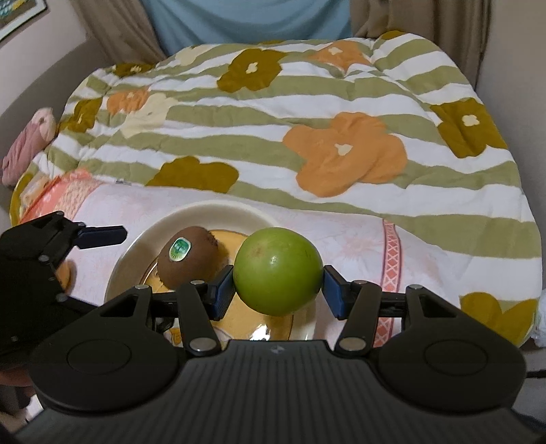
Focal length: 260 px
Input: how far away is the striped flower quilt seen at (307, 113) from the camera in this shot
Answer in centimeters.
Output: 61.8 cm
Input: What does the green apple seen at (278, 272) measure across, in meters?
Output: 0.044 m
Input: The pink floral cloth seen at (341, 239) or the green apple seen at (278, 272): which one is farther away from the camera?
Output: the pink floral cloth
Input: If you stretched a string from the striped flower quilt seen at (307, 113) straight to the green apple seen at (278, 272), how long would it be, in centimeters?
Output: 58.1 cm
